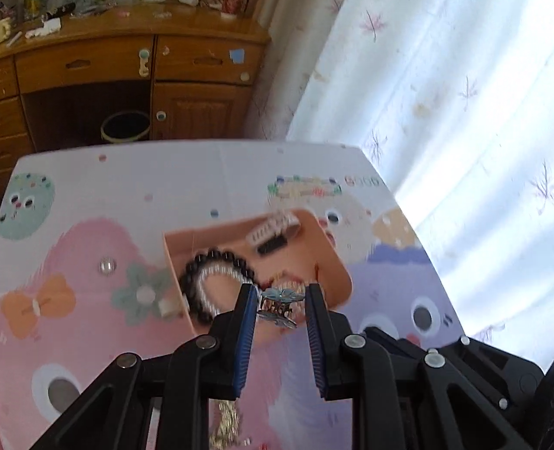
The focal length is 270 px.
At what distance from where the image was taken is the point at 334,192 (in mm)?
430

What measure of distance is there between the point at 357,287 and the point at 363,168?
0.268 meters

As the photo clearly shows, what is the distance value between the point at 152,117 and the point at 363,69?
0.677 m

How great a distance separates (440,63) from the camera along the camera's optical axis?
30.3 centimetres

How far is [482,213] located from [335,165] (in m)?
0.275

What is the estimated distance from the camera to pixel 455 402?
4.9 cm

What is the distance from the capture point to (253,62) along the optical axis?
2.387 feet

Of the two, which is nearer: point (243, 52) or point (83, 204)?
point (83, 204)

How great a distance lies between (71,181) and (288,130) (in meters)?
0.513

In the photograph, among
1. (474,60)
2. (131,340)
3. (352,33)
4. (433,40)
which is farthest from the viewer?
(352,33)

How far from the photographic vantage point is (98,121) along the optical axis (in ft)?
3.115

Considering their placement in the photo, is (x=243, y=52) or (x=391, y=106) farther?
(x=243, y=52)

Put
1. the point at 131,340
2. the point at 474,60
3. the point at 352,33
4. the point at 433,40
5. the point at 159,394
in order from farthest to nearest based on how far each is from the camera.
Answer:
1. the point at 352,33
2. the point at 433,40
3. the point at 474,60
4. the point at 131,340
5. the point at 159,394

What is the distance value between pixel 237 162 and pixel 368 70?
0.345 meters

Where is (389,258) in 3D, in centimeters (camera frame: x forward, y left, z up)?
(38.3, -17.4, -5.3)

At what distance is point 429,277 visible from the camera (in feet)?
1.272

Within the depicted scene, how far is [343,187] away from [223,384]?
1.368ft

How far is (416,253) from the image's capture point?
1.341 ft

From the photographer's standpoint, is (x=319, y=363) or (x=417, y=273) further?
(x=417, y=273)

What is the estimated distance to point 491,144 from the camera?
267 millimetres

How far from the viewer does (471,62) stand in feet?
0.876

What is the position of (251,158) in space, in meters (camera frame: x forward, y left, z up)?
(0.417, 0.042, 0.107)

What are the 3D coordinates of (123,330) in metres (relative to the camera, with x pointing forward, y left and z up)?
(0.220, 0.155, -0.107)
